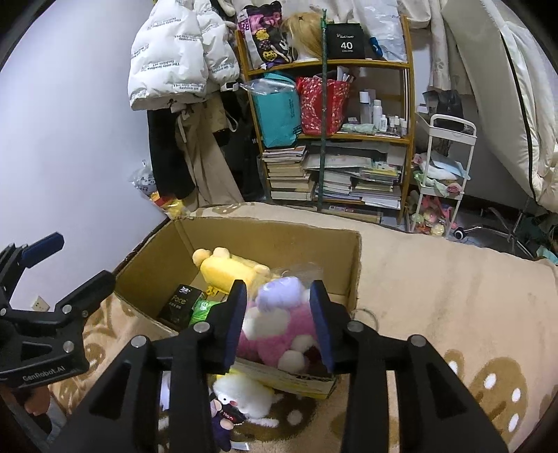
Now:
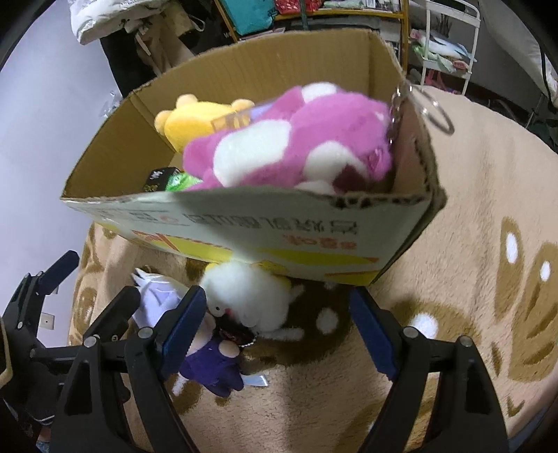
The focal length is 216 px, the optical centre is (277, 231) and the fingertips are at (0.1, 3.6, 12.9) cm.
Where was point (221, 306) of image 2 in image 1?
[227, 398]
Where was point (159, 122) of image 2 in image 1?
[196, 257]
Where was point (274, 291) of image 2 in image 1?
[263, 396]
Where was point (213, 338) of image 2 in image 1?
[217, 416]
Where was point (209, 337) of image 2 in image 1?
[214, 415]
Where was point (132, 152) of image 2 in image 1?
[169, 266]
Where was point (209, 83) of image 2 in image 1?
[239, 239]
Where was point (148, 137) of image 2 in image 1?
[182, 255]
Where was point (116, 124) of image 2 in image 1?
[160, 242]
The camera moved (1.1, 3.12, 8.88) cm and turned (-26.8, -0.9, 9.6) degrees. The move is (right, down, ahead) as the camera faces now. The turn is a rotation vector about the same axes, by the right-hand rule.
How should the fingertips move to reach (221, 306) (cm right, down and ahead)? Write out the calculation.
Match in image 1: (227, 398)
Lens distortion: significant, but it mostly cancels in the depth
With the camera's turn undone = (227, 398) rotated by (26.8, 0.9, -9.6) degrees = (255, 277)
Disparity in x = 255 - 221 = 34 px
Pixels from centre = 255 - 277 = -22 px
Depth = (focal length * move right - pixels from centre * move ahead) / disparity = (216 * 1.1 - (-22) * 8.88) / 34 = (237.6 - (-195.36)) / 34 = 432.96 / 34 = 12.7 cm
Right of the camera: about -3.6 cm
Down from the camera: about 4.8 cm
Offset = (right, down, depth) - fingertips = (-3.6, 4.8, 12.7) - (0.1, 3.6, 12.9) = (-3.7, 1.2, -0.2) cm
Is that point where the fingertips would close? maybe
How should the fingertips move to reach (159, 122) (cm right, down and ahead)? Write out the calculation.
Match in image 1: (196, 257)
Lens distortion: too large to triangulate
Depth by eye: about 16.4 cm
Right of the camera: about -11.3 cm
Down from the camera: about -10.4 cm
Offset = (right, down, depth) - fingertips = (-11.3, -10.4, 16.4) - (0.1, 3.6, 12.9) = (-11.4, -14.0, 3.5) cm
Is that point where the fingertips would close? no
